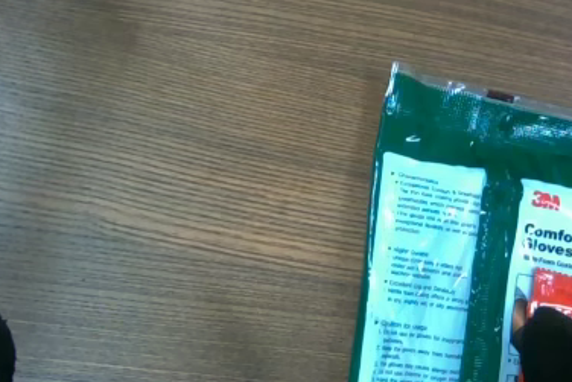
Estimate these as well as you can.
Hey, is the green packet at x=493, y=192 within 80 mm of your fingertips right now? Return a boolean. Answer: False
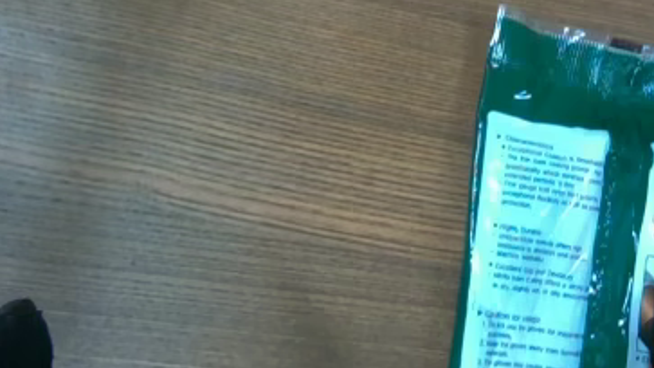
Hey, is the green packet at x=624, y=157 within 77 mm of your fingertips right now? Return a boolean. Answer: False
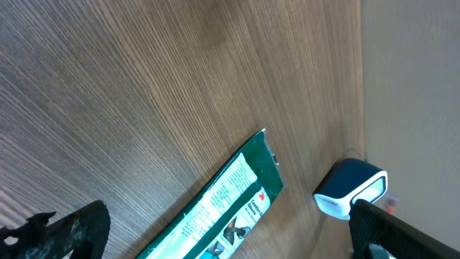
Hey, is the green packet within 280 mm of your fingertips right now? Return a boolean. Answer: True
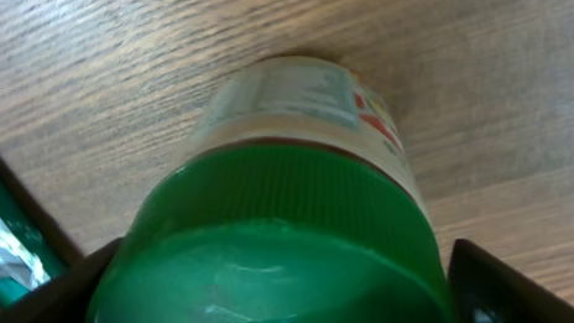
Hey, is the green ribbed lid within 80 mm of your fingertips right now? Return a boolean. Answer: True
